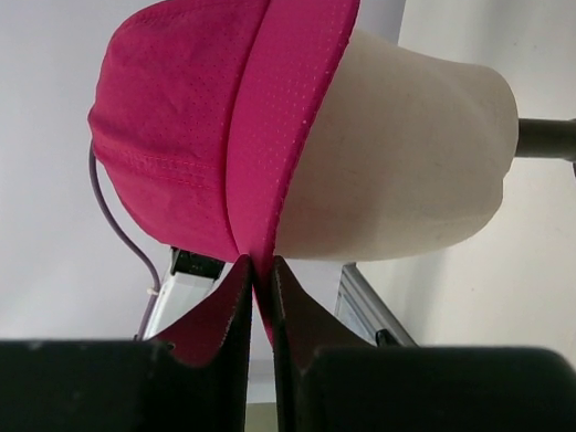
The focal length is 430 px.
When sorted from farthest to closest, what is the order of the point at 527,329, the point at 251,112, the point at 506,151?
the point at 527,329, the point at 506,151, the point at 251,112

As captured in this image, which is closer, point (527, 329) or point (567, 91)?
point (567, 91)

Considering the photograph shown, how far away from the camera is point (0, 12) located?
2.030 ft

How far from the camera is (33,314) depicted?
0.83 metres

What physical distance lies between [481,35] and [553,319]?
1.212ft

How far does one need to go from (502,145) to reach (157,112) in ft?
0.58

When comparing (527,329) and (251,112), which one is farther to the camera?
(527,329)

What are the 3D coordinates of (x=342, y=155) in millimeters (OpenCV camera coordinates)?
(23, -26, 188)

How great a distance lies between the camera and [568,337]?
1.539ft

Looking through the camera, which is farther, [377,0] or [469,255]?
[377,0]

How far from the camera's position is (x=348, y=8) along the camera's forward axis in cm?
13.3

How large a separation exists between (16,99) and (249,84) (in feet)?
2.22

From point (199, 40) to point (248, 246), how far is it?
0.10 metres

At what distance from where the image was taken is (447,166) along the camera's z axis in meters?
0.21

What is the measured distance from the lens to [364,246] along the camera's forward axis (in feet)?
0.70

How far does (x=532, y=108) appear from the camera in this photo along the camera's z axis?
1.666ft

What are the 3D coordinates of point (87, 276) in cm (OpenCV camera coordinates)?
(-39.1, 11.9, 82.6)

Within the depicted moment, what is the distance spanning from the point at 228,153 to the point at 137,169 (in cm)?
5.5

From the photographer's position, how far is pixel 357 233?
0.21 m

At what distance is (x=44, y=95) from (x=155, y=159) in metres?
0.62

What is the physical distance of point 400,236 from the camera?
0.21 m

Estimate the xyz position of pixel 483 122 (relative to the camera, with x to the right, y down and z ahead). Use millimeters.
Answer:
(100, -48, 223)

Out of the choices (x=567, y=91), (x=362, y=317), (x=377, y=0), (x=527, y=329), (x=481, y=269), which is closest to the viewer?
(x=567, y=91)
